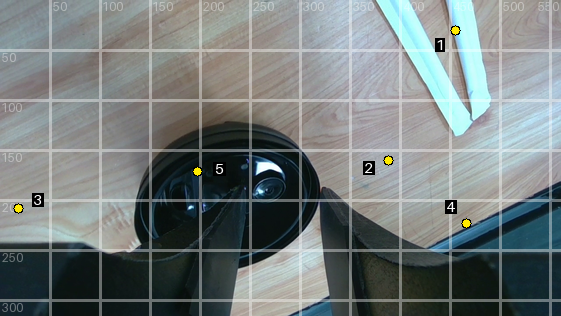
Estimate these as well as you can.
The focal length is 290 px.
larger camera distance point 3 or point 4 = point 4
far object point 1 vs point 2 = point 2
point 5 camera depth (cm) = 12.9
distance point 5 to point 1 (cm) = 15.0
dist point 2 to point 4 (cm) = 12.7
